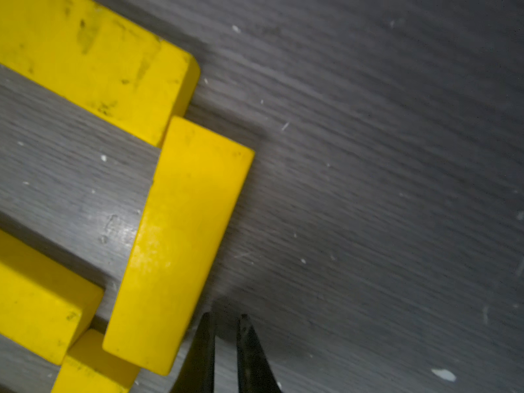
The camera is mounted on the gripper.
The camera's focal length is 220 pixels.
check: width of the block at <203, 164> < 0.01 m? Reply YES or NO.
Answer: NO
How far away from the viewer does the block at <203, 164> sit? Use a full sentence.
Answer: From where the picture was taken, the block at <203, 164> is about 0.074 m away.
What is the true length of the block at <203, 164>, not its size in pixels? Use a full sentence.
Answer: Based on the photo, the length of the block at <203, 164> is estimated at 0.091 m.
